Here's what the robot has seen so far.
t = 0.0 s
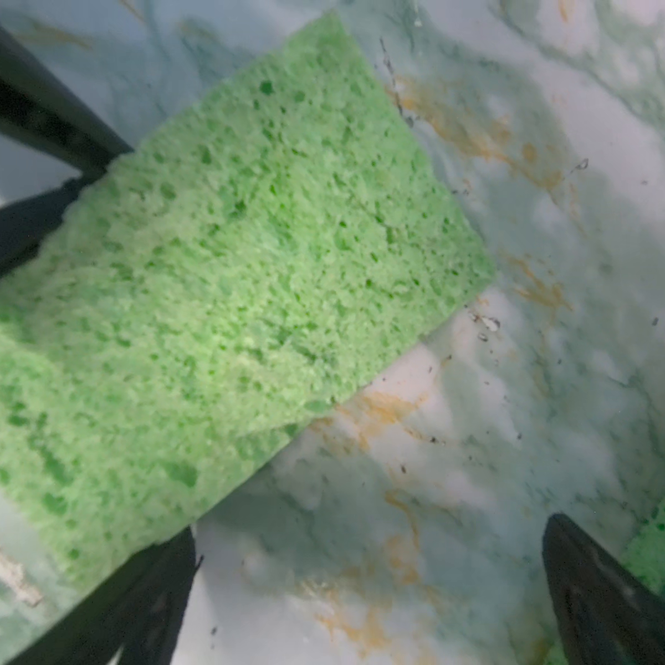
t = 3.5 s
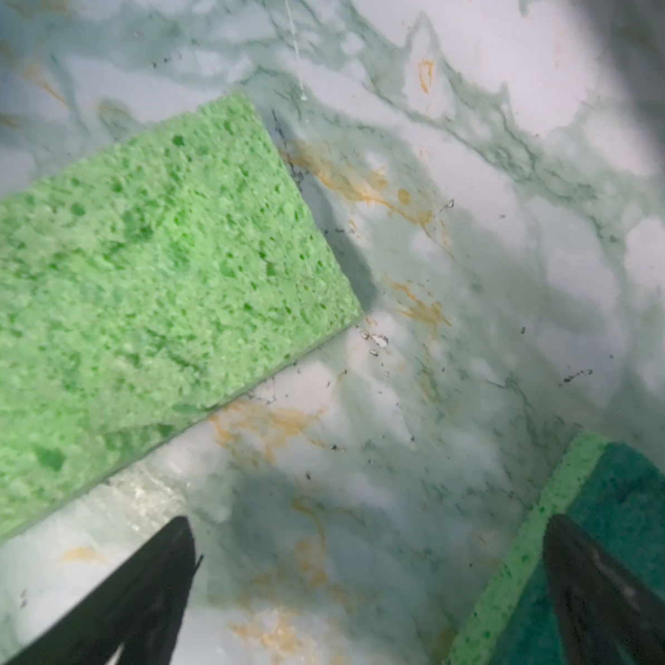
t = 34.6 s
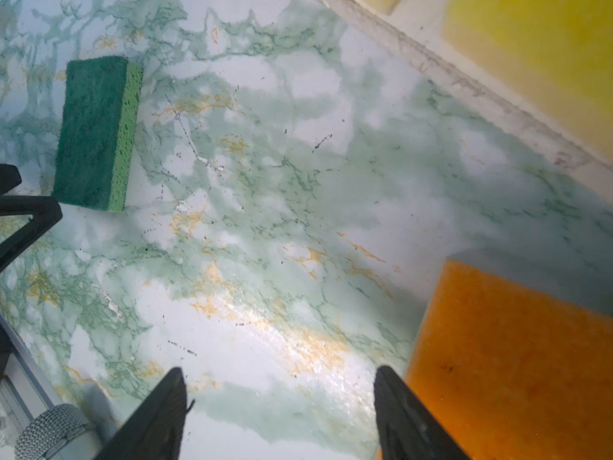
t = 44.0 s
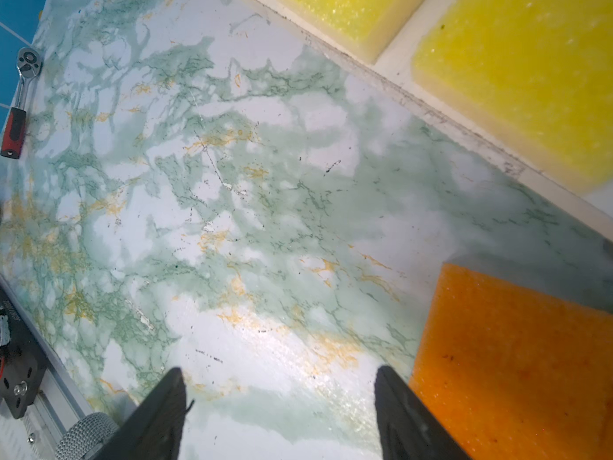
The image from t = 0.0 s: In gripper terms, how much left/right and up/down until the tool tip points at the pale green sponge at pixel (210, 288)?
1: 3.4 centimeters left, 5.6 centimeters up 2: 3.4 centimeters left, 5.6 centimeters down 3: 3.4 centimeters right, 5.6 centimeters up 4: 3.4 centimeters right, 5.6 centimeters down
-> 1
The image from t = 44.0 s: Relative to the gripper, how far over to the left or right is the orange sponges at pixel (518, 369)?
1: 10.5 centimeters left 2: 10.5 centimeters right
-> 2
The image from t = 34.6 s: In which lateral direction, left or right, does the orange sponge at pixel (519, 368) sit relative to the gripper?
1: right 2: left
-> 1
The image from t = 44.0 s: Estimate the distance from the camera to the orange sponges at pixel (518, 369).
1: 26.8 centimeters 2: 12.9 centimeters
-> 2
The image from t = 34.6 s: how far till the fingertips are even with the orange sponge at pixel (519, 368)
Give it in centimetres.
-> 1.3 centimeters
